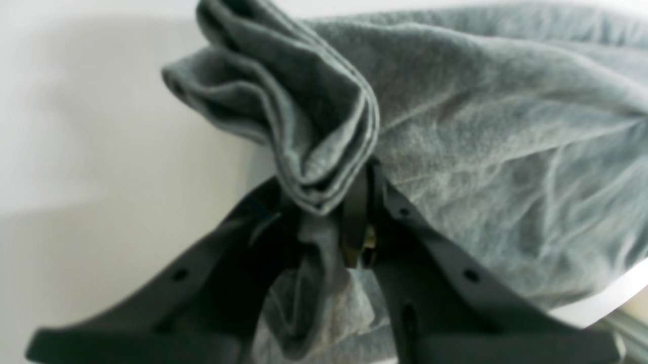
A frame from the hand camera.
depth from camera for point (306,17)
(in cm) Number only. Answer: 11.1
